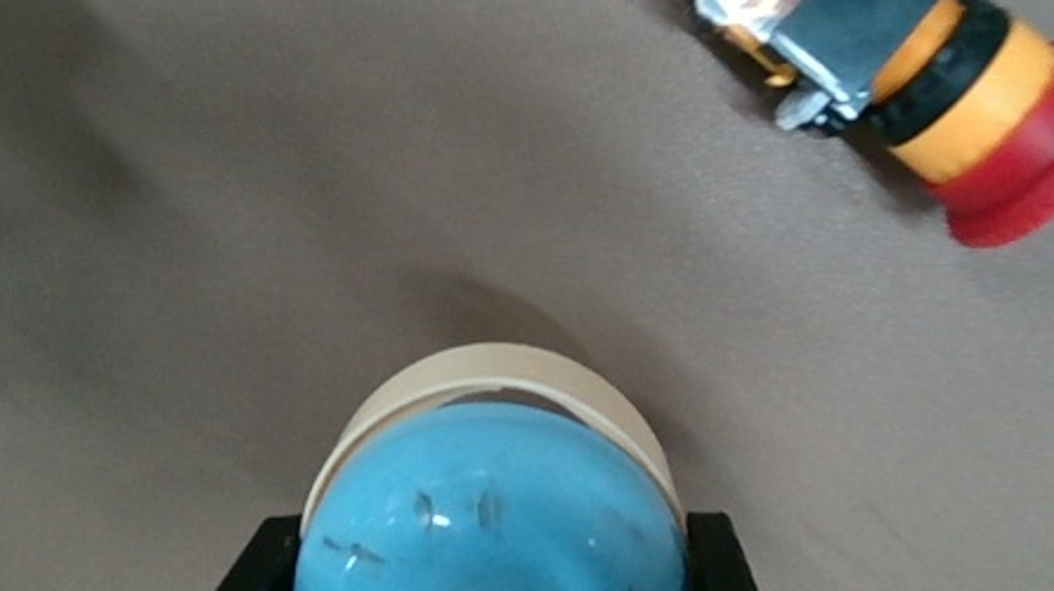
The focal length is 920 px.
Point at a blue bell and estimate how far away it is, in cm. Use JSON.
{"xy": [495, 582], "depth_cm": 11.7}
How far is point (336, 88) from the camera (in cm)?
17.1
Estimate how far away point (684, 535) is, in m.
0.14
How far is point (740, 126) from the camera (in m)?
0.17
